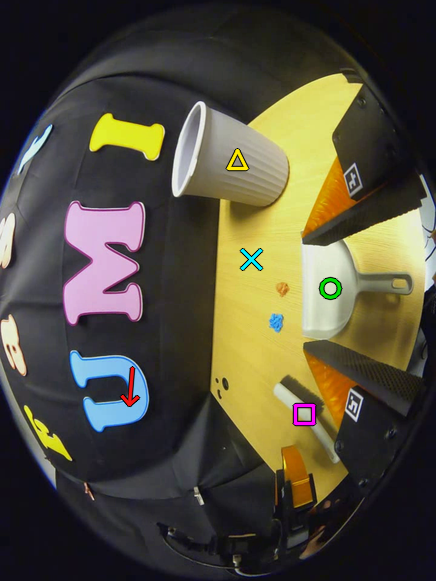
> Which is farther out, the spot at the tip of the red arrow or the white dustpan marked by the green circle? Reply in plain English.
The spot at the tip of the red arrow, it's more distant.
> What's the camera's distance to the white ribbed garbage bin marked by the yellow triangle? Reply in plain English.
The white ribbed garbage bin marked by the yellow triangle sits about 12.1 inches away.
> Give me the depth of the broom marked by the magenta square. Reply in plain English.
That's 11.0 inches.
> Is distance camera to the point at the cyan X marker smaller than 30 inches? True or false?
True.
